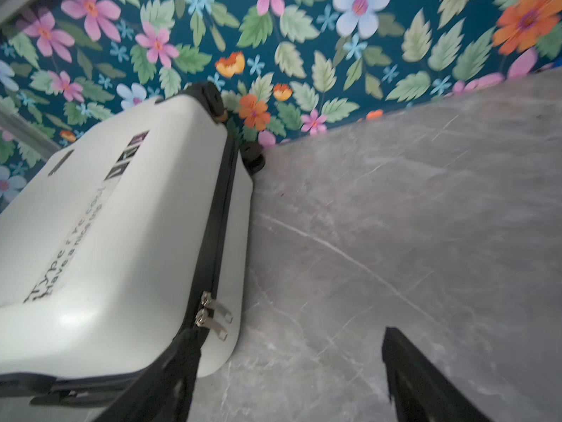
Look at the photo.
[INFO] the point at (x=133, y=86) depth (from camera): 51.7 centimeters
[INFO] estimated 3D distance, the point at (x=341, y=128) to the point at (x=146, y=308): 45.0 centimeters
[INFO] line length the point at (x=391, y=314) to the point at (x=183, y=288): 23.0 centimeters
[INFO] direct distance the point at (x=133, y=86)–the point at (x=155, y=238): 45.8 centimeters
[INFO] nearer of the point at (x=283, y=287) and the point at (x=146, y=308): the point at (x=146, y=308)
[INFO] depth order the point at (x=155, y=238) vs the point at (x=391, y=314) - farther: the point at (x=391, y=314)
